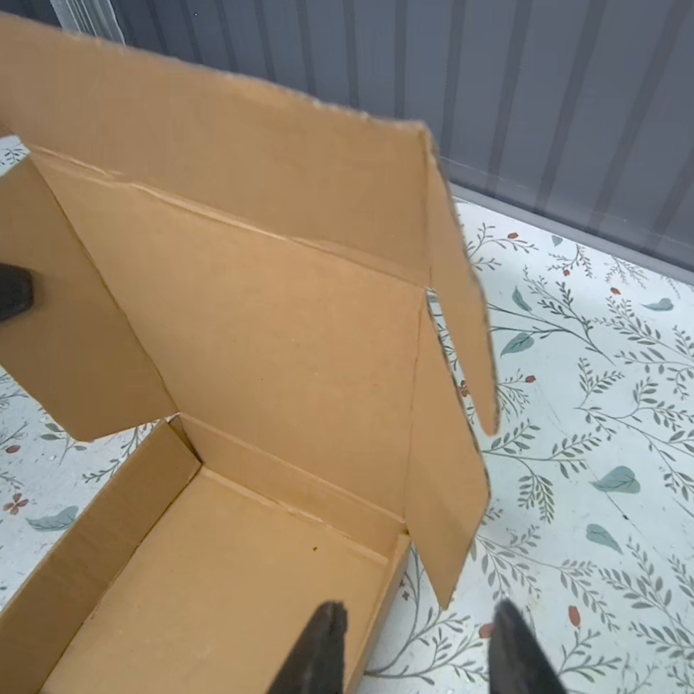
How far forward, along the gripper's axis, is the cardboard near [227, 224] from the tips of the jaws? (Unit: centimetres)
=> 8.0cm
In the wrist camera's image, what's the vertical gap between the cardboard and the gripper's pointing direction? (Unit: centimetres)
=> 5.6cm up
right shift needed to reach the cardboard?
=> No
